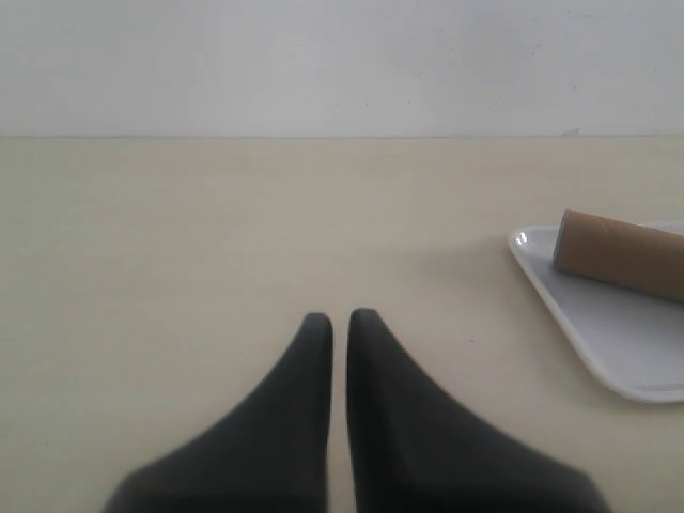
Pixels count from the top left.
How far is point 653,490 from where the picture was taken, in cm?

About 28.2 centimeters.

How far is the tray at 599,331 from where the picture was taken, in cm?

About 38.3 centimeters.

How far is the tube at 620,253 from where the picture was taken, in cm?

About 40.5 centimeters.

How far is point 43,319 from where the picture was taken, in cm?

About 38.5 centimeters.

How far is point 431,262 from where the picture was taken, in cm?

About 45.5 centimeters.

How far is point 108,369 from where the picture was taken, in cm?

About 34.6 centimeters.

